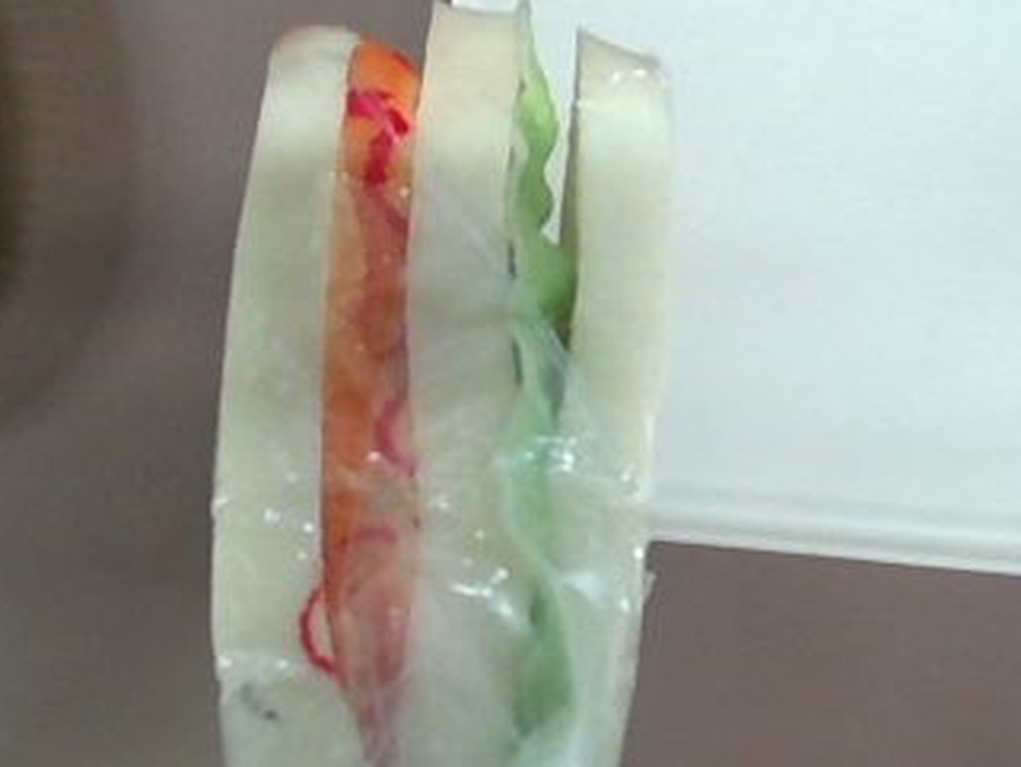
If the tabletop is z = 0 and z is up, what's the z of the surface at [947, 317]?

About 0.0 centimeters

